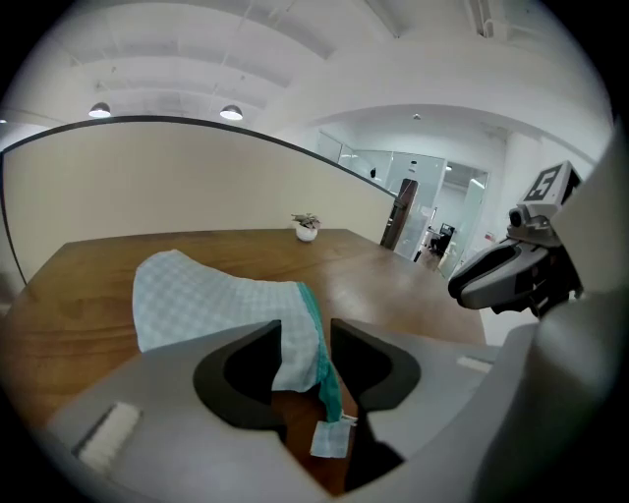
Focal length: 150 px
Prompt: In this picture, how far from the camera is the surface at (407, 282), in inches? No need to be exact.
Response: 13 in

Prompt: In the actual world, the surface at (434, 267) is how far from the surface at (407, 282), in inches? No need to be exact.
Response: 154 in

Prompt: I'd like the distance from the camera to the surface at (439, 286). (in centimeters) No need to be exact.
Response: 35 cm

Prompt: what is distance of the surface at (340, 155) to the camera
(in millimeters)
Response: 3586 mm

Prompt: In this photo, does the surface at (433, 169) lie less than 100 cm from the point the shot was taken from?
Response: no

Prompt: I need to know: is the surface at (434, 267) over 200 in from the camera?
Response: no

